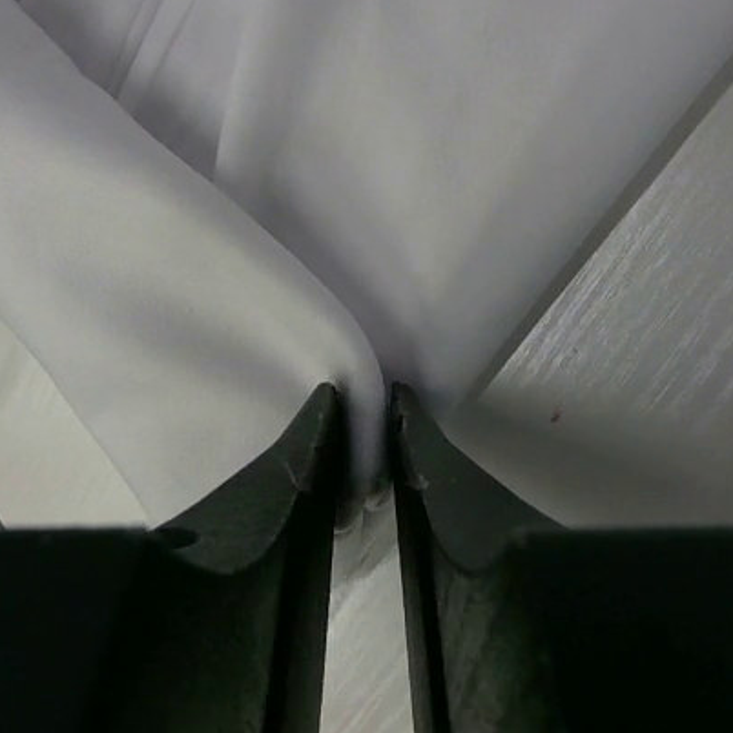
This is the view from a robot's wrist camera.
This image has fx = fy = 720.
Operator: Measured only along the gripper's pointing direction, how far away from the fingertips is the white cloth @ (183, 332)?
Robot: 2.2 cm
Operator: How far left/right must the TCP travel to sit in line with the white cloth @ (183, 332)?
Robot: 4.2 cm to the left
